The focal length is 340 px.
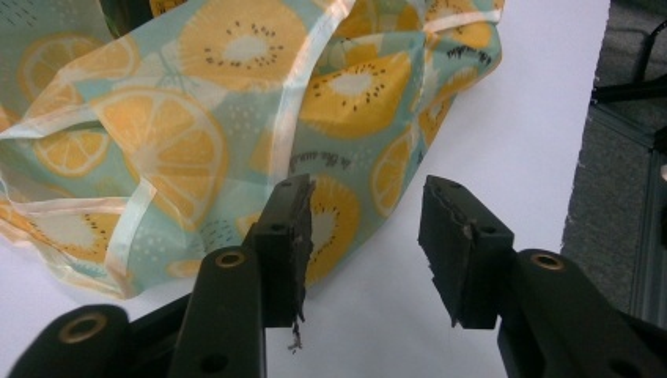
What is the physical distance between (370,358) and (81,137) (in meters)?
0.15

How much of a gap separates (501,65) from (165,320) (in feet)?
0.85

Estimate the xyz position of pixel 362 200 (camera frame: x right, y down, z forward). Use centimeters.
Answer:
(1.3, 0.5, 15.1)

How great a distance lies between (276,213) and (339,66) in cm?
8.6

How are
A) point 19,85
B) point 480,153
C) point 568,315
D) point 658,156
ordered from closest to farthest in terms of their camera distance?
point 568,315 → point 19,85 → point 480,153 → point 658,156

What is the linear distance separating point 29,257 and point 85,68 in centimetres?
8.6

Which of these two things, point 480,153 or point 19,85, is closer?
point 19,85

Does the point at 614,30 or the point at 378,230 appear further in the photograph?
the point at 614,30

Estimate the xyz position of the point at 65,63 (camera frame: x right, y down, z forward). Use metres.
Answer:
(-0.131, -0.061, 0.166)

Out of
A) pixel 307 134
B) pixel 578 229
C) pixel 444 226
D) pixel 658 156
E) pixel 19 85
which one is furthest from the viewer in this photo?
pixel 658 156

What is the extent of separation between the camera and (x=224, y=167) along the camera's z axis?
0.393 ft

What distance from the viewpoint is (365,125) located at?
0.436ft

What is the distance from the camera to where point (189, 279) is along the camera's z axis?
151 millimetres

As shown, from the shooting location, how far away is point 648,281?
86.4 cm

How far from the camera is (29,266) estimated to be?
145mm

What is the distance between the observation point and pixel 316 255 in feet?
0.47

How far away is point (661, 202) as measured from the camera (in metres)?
0.98

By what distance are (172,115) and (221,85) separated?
0.02m

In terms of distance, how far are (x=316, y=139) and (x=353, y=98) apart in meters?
0.02

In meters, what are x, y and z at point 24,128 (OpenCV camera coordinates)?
(-0.116, -0.023, 0.128)

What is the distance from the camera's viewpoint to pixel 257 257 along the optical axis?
7.2cm

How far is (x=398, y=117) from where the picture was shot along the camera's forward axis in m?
0.14
